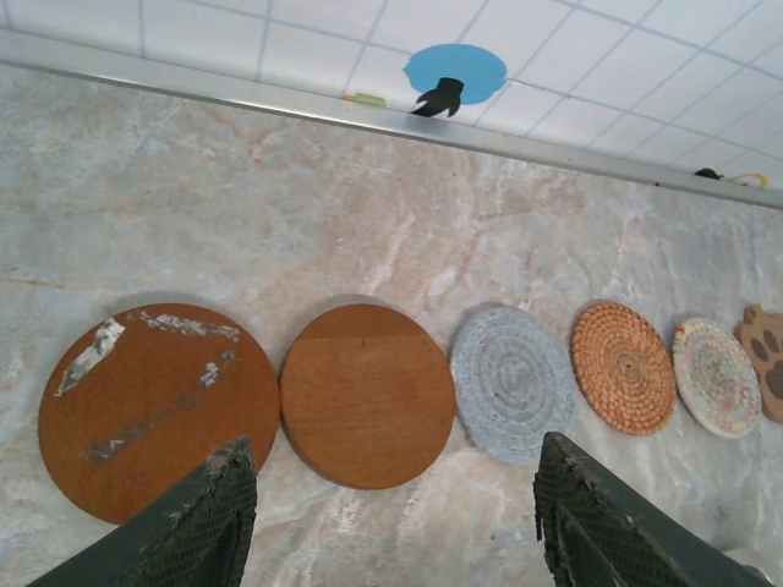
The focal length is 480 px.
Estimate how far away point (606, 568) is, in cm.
6.6
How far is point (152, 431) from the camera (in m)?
0.230
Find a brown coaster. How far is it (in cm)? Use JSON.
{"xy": [367, 394], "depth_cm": 28.0}
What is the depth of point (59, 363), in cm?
22.4
